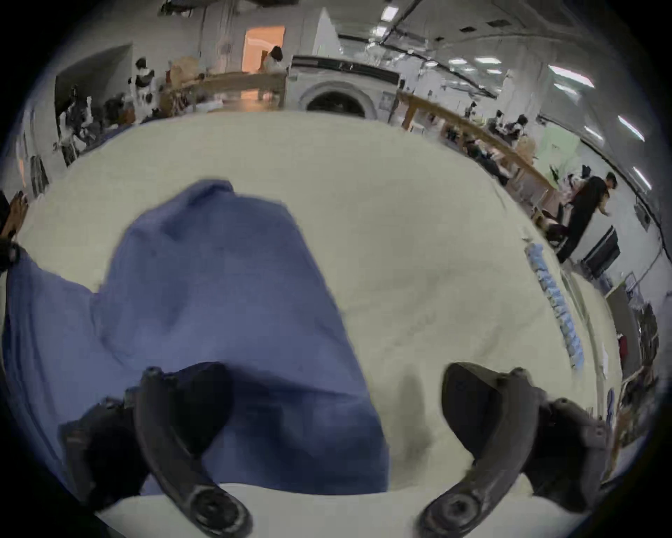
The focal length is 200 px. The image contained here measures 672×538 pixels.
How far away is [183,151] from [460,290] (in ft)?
1.510

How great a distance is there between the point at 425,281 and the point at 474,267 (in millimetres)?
84

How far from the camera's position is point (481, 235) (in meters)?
0.234

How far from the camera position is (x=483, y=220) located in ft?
0.884

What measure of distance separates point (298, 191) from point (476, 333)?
0.224m

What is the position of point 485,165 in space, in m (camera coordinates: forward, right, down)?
(2.607, 2.715, -1.876)

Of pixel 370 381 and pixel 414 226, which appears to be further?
pixel 414 226

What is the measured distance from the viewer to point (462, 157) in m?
0.562

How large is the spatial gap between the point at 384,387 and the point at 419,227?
0.552ft

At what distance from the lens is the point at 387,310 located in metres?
0.137

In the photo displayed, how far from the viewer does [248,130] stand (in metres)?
0.328

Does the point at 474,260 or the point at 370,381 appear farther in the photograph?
the point at 474,260

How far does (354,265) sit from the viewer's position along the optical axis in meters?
0.156

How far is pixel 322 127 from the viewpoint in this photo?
1.280ft

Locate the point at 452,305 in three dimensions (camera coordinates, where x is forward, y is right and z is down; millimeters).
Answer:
(151, 100, 31)

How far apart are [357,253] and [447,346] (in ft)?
0.340

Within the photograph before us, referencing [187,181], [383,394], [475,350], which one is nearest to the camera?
[383,394]

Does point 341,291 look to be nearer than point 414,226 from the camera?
Yes

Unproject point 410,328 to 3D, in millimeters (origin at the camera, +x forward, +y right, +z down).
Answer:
(132, 53, 42)

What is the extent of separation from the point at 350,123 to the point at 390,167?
0.996 feet

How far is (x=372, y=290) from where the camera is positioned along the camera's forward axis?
0.145m

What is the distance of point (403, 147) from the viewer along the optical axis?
408mm

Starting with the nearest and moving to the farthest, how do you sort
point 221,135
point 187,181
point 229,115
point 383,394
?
point 383,394 → point 187,181 → point 221,135 → point 229,115
